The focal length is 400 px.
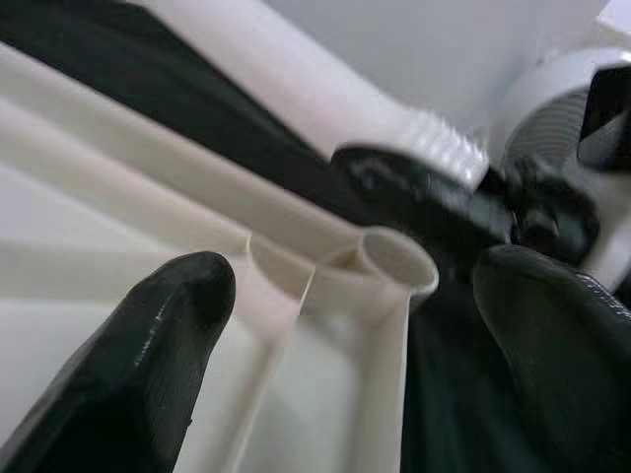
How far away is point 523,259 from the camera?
8.3cm

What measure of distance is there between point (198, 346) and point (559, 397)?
0.067 metres

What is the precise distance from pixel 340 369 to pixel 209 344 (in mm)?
106

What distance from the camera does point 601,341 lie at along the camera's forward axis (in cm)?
6.1

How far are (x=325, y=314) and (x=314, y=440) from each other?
0.065 meters

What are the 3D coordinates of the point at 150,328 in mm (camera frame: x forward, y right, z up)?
(62, -26, -14)

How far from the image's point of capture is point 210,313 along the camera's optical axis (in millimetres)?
85

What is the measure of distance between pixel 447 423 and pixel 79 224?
0.203m

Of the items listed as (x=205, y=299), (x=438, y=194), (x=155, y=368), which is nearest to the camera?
(x=155, y=368)

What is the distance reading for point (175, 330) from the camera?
66 mm

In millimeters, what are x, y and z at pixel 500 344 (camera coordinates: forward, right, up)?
(88, 39, -24)

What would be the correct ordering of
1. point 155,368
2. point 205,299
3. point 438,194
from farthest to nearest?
point 438,194, point 205,299, point 155,368

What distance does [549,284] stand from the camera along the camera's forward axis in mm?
73

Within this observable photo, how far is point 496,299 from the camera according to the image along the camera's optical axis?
8.9 centimetres

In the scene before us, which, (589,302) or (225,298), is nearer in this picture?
(589,302)

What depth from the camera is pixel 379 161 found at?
155mm

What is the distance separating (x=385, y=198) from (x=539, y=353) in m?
0.091

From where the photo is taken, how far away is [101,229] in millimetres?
187

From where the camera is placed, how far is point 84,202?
19.5cm

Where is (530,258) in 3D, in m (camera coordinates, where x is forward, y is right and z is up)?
(0.083, 0.043, -0.005)

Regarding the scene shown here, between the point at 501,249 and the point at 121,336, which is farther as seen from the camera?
the point at 501,249
